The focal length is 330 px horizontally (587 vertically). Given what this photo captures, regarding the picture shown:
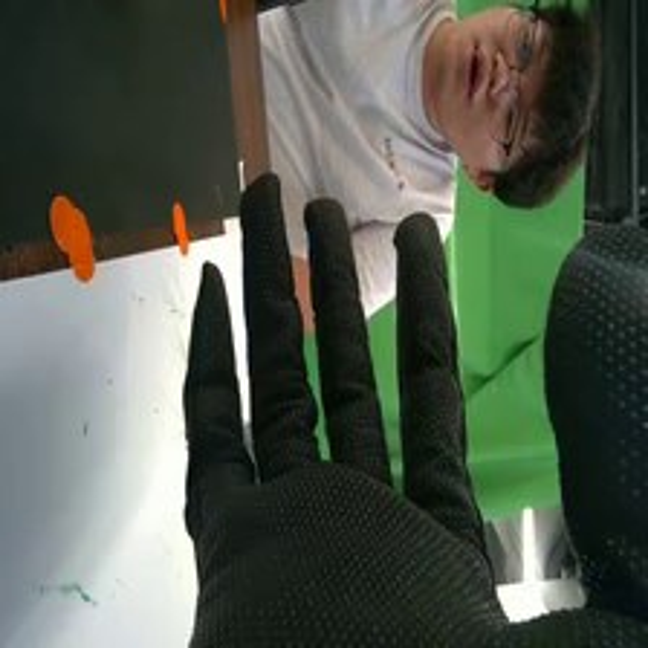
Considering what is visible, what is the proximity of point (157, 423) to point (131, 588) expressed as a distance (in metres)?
0.05

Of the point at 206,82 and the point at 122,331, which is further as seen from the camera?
the point at 206,82

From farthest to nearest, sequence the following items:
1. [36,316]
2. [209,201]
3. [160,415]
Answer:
[209,201], [160,415], [36,316]

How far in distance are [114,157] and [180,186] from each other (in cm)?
5.6

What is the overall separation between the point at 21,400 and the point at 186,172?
0.13 meters

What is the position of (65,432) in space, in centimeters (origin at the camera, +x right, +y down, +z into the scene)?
(-9.9, 2.4, 12.3)

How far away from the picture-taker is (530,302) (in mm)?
1245

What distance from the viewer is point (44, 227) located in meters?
0.12

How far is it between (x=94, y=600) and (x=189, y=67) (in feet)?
0.63

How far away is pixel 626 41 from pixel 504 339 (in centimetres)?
144.1

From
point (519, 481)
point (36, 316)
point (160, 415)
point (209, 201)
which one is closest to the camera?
point (36, 316)

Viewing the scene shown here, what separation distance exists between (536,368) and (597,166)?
122.3 centimetres

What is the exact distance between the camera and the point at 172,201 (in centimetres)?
20.1

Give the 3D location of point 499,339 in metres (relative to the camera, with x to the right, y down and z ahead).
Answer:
(0.668, 0.040, 1.264)

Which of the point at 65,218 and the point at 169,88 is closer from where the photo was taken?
the point at 65,218

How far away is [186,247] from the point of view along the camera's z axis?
21.3 cm

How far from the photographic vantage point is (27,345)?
0.11 metres

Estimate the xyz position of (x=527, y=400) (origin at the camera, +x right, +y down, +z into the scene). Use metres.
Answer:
(0.756, 0.168, 1.222)

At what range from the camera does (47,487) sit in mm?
115

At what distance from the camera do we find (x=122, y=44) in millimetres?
166

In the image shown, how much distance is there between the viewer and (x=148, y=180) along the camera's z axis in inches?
7.10

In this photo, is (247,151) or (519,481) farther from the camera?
(519,481)

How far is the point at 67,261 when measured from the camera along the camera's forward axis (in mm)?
128
